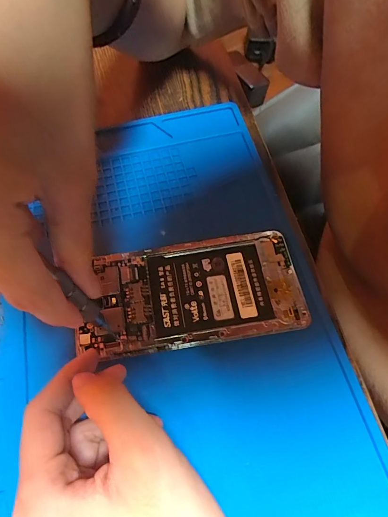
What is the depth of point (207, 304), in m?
0.199
